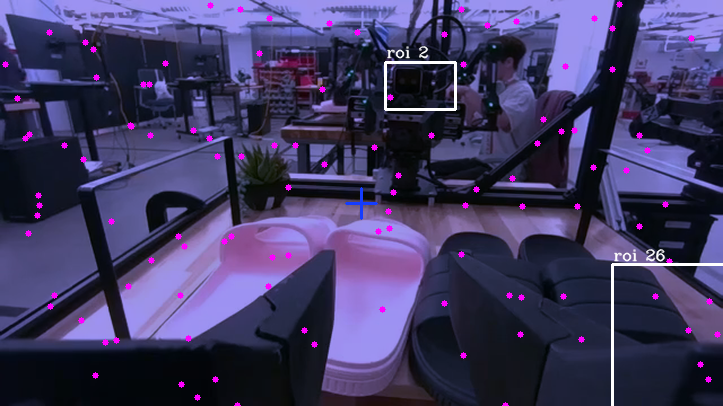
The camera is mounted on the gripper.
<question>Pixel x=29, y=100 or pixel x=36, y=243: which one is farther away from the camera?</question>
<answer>pixel x=29, y=100</answer>
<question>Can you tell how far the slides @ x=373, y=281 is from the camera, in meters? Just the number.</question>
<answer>0.34</answer>
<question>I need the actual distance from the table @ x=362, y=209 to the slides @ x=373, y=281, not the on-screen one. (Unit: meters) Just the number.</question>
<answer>0.40</answer>
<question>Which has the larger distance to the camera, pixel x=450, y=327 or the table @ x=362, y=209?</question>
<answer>table @ x=362, y=209</answer>
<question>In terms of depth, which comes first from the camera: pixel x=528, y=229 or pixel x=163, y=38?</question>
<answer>pixel x=528, y=229</answer>
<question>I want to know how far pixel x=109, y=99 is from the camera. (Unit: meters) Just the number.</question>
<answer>4.17</answer>
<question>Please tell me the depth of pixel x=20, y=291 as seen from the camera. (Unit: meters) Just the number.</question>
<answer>2.02</answer>
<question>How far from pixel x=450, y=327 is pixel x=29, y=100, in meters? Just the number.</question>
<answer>4.51</answer>
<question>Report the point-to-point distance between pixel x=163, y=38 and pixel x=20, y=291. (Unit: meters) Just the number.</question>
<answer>3.52</answer>
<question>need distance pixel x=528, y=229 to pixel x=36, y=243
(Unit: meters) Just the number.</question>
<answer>3.25</answer>
